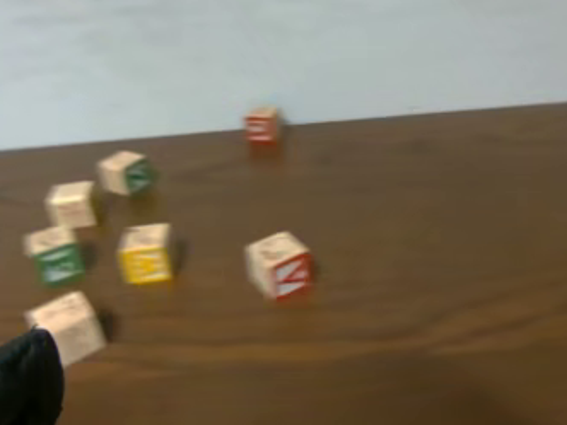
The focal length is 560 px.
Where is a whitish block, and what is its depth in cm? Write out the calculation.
Pixel: (64, 316)
Edges: (53, 301), (82, 359)
Size in the image = √((82 − 53)² + (359 − 301)²) = 65 px
Physical size ≈ 4.0 cm
Distance from the camera = focal length × physical size ÷ size in the image = 560 × 4.0 ÷ 65 = 34.5 cm
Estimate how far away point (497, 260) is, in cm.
38.8
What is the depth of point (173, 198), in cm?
49.9
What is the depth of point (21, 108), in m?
0.60
